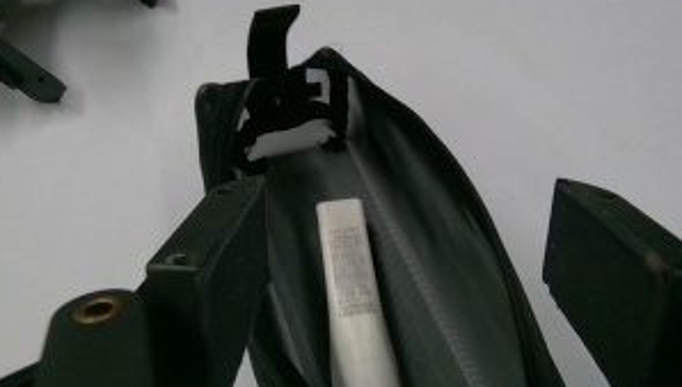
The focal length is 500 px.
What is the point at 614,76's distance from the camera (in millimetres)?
281

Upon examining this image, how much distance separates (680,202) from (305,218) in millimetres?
180

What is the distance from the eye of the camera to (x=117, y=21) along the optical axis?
0.33m

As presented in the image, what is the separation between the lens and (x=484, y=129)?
0.26 meters

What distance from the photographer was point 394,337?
20.1 centimetres

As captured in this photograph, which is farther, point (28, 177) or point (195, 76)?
point (195, 76)

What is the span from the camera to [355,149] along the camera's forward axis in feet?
0.82

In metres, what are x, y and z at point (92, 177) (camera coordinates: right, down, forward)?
(-0.125, -0.008, 0.254)

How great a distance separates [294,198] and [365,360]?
3.53 inches

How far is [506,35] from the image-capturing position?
0.30 m

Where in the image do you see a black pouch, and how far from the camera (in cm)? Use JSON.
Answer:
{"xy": [413, 278], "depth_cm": 21.5}

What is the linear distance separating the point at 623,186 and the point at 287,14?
180 mm

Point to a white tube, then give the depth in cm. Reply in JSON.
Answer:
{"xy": [355, 312], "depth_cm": 19.0}

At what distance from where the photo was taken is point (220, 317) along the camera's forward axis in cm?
7.5

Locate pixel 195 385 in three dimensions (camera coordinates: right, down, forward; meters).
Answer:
(-0.021, 0.027, 0.072)

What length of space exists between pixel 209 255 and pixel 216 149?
108 millimetres

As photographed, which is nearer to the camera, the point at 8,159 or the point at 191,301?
the point at 191,301

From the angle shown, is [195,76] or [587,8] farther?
[587,8]

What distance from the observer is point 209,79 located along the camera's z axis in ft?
0.96
